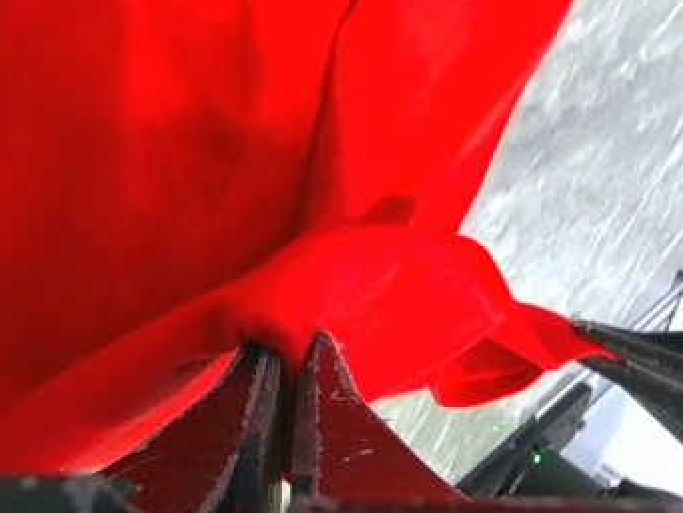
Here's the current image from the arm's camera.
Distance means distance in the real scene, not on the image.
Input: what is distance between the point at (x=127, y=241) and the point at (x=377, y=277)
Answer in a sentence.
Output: The point at (x=127, y=241) and the point at (x=377, y=277) are 75mm apart.
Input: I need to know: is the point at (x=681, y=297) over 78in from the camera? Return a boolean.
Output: false
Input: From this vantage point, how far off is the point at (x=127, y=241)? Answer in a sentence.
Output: In camera coordinates, the point at (x=127, y=241) has a depth of 207mm.
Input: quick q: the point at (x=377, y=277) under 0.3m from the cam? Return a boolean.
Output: true
